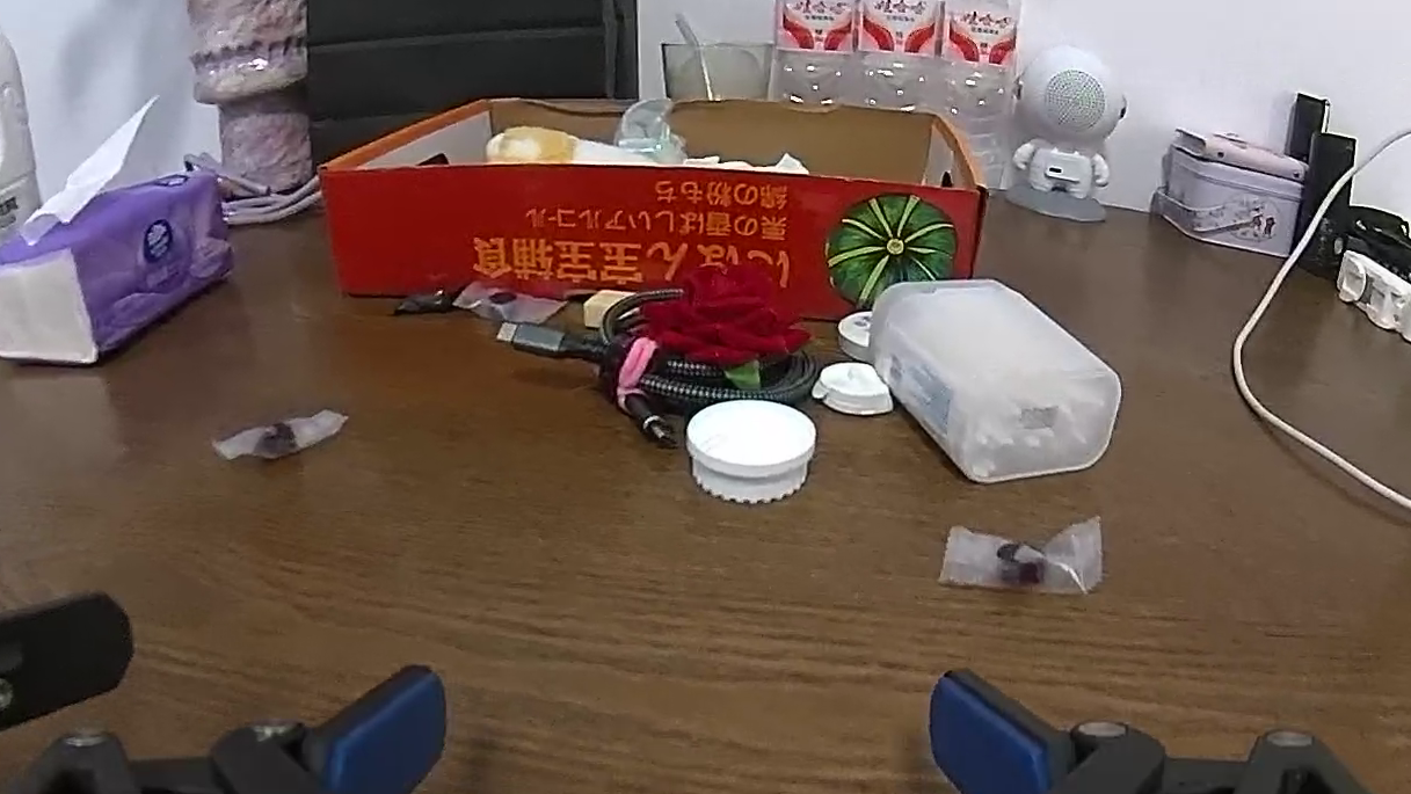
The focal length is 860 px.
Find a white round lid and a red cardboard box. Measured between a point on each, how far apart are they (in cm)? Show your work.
White round lid: at (851, 386), depth: about 32.2 cm
Red cardboard box: at (884, 208), depth: about 36.0 cm
Difference across the image: about 8.7 cm
Depth difference = 36.0 - 32.2 = 3.8 cm
Distance = sqrt(difference across the image^2 + depth difference^2) = sqrt(8.7^2 + 3.8^2) = 9.5 cm
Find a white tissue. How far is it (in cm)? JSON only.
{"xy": [92, 176], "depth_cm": 36.7}
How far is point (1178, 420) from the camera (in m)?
0.325
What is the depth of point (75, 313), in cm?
35.6
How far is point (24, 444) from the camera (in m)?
0.308
